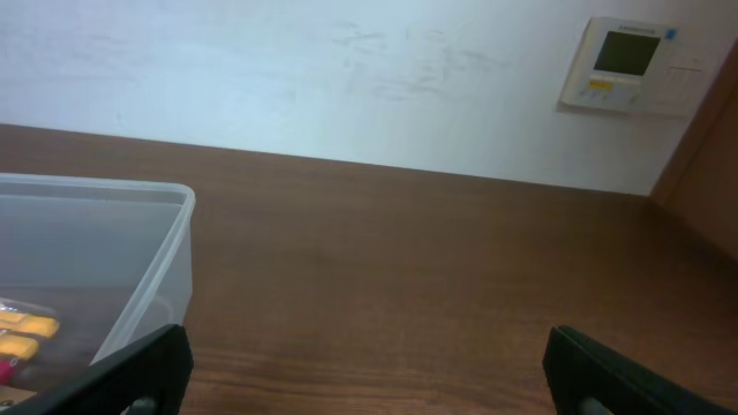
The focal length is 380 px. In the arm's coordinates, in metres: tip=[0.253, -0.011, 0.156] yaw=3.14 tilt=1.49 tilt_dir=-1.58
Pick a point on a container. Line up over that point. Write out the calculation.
Container: pixel (96, 264)
Going straight down, the gripper lands: below the picture
Gap right in the picture ≈ -0.207 m
Gap up in the picture ≈ 0.177 m
Picture right, in the arm's axes = (cos(yaw), sin(yaw)) = (cos(3.14), sin(3.14)) = (-1.000, 0.002)
Picture up, in the arm's axes = (-sin(yaw), cos(yaw)) = (-0.002, -1.000)
Move = gap right · picture right + gap up · picture up = -0.207 · (-1.000, 0.002) + 0.177 · (-0.002, -1.000) = (0.207, -0.177) m
Goal = tip + move = (0.253, -0.011) + (0.207, -0.177) = (0.460, -0.188) m
Length of the move = √(0.207² + (-0.177)²) = 0.272 m
Already lined up (within 0.02 m)? 0.272 ≥ 0.02, so no
